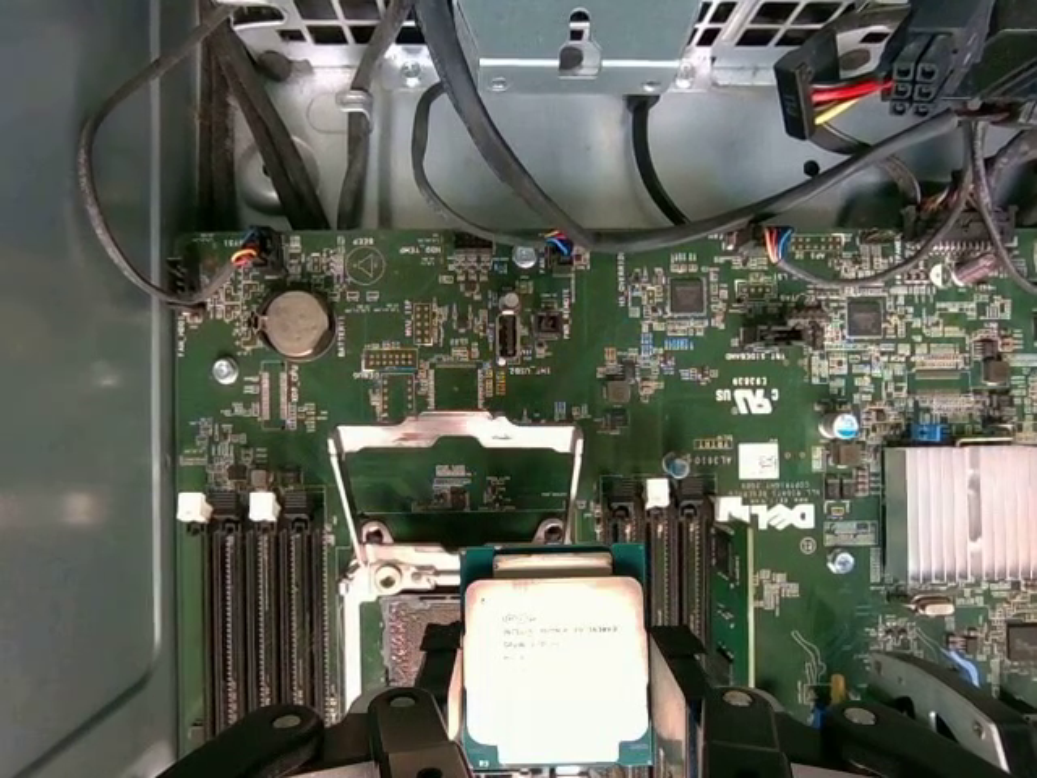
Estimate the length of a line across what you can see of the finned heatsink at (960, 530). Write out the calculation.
Physical span ≈ 4.1 cm
Edges: (960, 448), (960, 581)
Span in pixels = 581 - 448 = 133 px
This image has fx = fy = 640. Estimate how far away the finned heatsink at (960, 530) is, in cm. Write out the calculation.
Depth = focal length · physical span / span in pixels = 640 · 4.1 / 133 = 19.7 cm
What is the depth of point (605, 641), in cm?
14.3
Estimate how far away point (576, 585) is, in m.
0.146
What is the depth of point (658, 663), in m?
0.133
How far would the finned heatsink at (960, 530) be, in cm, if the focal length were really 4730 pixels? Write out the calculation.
Depth = focal length · physical span / span in pixels = 4730 · 4.1 / 133 = 145.8 cm
